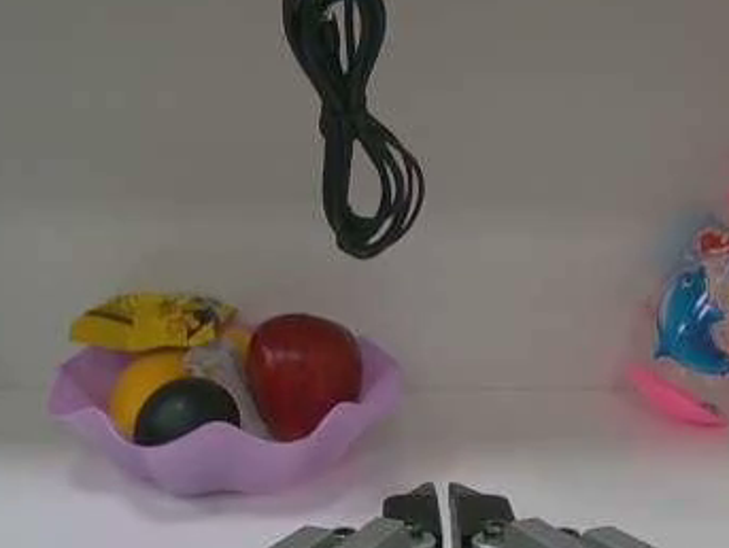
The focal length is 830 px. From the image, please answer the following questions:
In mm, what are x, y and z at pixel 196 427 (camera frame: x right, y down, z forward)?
(-94, 87, 469)

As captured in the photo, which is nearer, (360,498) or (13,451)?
(360,498)

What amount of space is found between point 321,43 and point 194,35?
0.287m

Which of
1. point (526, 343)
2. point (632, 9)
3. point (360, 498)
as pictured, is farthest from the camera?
point (526, 343)

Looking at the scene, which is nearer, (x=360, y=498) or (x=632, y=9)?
(x=360, y=498)

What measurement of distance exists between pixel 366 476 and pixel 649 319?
0.927ft

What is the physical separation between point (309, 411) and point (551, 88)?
0.955 ft

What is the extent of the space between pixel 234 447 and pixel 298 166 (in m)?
0.243

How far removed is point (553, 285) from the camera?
0.643 meters

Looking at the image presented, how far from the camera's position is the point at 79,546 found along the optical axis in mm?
428

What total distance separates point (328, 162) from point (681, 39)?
0.356 meters

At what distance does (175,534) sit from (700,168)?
0.454 metres

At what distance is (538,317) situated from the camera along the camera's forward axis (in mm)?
650

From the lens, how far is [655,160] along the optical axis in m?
0.619

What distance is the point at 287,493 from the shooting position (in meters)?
0.486

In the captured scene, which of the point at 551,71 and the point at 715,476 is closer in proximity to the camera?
the point at 715,476

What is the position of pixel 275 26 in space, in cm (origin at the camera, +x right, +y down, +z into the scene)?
(-6.1, -17.1, 58.9)

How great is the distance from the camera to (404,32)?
23.30 inches

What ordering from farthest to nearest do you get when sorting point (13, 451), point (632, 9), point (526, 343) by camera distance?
point (526, 343), point (632, 9), point (13, 451)

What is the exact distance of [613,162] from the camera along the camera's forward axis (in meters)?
0.619

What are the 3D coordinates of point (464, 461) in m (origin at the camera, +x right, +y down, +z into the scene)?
(0.065, 0.122, 0.531)

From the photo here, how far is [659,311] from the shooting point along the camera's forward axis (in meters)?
0.572

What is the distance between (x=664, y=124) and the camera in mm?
613
